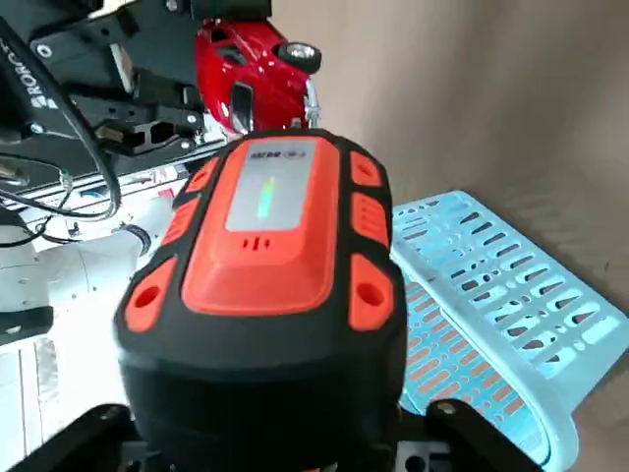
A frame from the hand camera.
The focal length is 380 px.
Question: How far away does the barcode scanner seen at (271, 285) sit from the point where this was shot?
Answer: The camera is 3.0 in from the barcode scanner seen at (271, 285).

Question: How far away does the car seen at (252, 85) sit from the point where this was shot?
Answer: The camera is 5.8 in from the car seen at (252, 85).

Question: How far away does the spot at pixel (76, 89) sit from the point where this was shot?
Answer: The camera is 7.2 in from the spot at pixel (76, 89).

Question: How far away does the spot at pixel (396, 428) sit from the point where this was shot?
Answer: The camera is 3.7 in from the spot at pixel (396, 428).

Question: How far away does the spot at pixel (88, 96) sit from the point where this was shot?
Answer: The camera is 7.4 in from the spot at pixel (88, 96).

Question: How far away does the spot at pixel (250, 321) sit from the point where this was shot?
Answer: The camera is 2.9 in from the spot at pixel (250, 321).

